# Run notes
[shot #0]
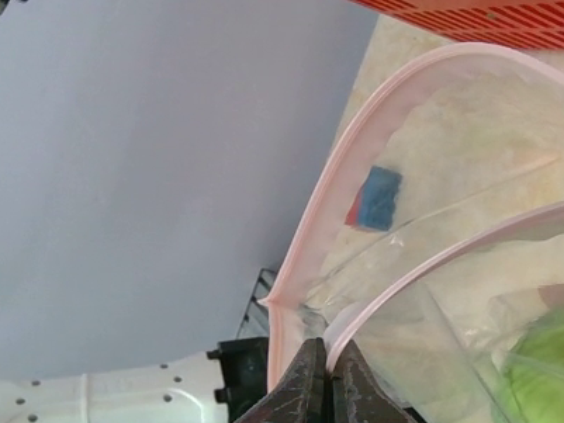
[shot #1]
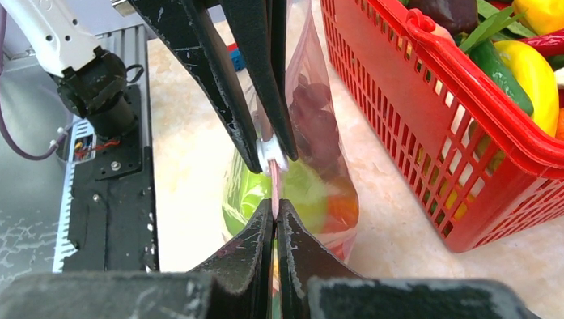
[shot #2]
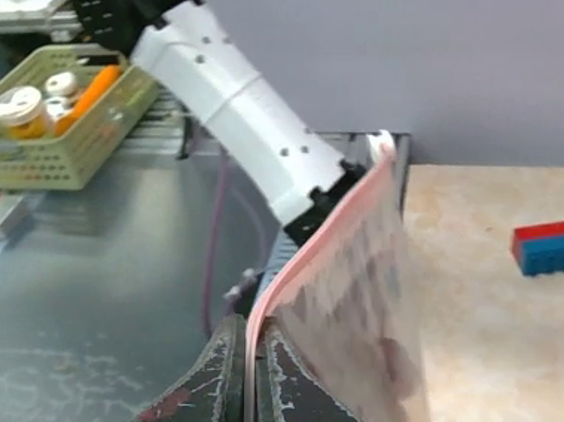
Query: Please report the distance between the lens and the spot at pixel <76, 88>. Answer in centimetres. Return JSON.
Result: {"value_cm": 101.5}
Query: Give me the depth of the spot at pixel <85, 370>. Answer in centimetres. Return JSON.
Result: {"value_cm": 61.2}
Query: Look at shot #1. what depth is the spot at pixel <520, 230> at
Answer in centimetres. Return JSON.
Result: {"value_cm": 38.4}
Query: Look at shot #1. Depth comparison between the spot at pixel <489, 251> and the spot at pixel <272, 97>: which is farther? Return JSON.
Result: {"value": "spot at pixel <489, 251>"}
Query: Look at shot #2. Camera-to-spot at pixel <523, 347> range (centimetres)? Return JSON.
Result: {"value_cm": 57.4}
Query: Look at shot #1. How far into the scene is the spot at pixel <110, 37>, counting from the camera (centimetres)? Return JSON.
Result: {"value_cm": 74.9}
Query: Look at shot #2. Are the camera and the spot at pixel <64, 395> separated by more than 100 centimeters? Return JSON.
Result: {"value": false}
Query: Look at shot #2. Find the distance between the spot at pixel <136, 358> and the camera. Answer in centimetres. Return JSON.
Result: {"value_cm": 61.8}
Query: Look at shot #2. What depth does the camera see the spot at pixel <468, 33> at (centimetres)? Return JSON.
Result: {"value_cm": 75.5}
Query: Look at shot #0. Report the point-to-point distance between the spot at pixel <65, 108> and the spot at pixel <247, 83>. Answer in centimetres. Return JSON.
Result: {"value_cm": 21.4}
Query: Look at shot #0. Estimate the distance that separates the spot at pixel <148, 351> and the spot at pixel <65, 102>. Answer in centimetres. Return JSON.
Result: {"value_cm": 33.9}
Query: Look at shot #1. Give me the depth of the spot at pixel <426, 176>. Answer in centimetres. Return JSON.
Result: {"value_cm": 37.4}
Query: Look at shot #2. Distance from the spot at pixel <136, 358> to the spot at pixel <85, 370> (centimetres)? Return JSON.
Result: {"value_cm": 5.0}
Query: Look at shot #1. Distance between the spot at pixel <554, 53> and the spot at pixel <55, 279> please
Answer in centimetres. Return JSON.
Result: {"value_cm": 46.3}
